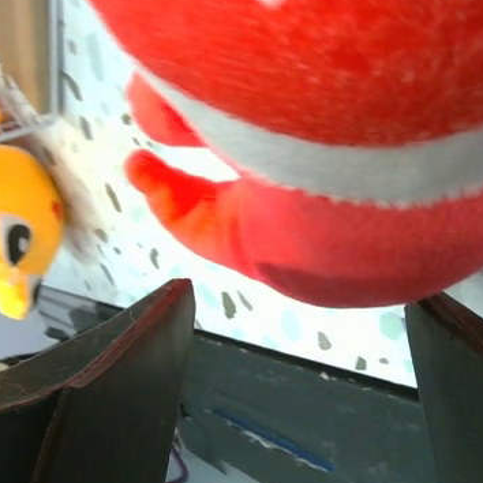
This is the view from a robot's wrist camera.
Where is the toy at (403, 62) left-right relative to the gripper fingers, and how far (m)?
0.011 metres to the right, more or less.
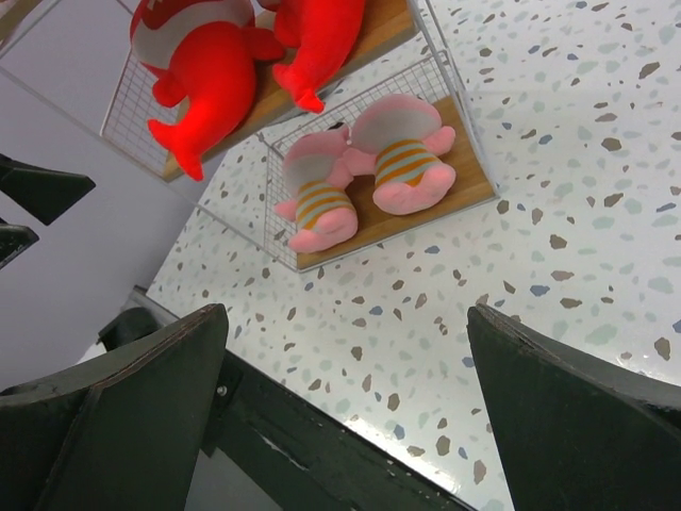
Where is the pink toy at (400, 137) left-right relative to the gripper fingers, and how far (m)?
0.064 metres to the right, more or less.
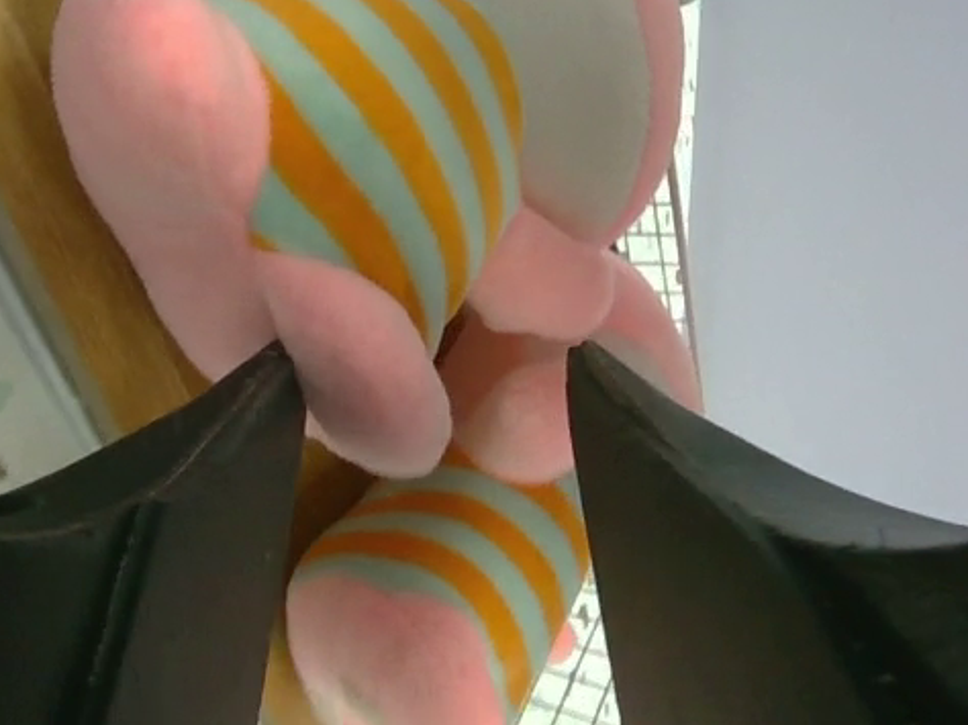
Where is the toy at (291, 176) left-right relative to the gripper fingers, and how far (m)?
0.024 metres to the left, more or less.
